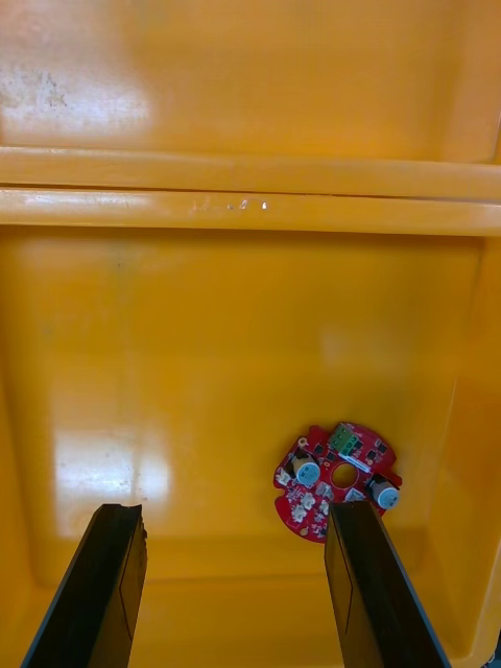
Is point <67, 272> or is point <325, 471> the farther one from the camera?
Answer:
Point <325, 471>.
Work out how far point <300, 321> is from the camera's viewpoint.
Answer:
0.260 m.
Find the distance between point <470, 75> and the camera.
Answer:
0.225 m.
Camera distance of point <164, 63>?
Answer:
0.212 m.
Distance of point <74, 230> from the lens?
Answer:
0.233 m.
